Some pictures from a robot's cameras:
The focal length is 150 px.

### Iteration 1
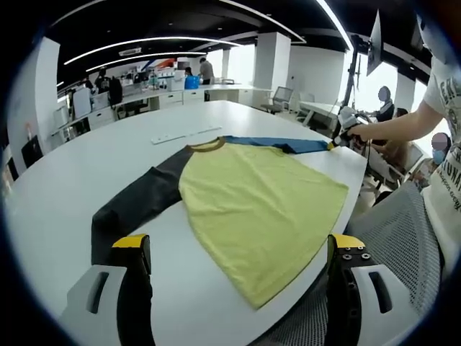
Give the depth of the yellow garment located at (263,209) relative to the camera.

11.0 in


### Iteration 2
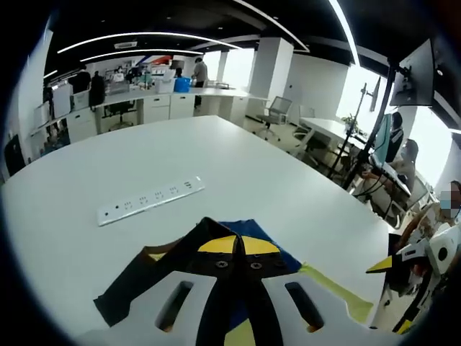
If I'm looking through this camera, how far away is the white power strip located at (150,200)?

12.4 in

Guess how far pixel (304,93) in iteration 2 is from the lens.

161.8 in

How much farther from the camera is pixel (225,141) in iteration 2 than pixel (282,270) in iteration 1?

19.3 in

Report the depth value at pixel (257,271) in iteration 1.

7.1 in

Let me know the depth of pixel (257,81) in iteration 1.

160.7 in

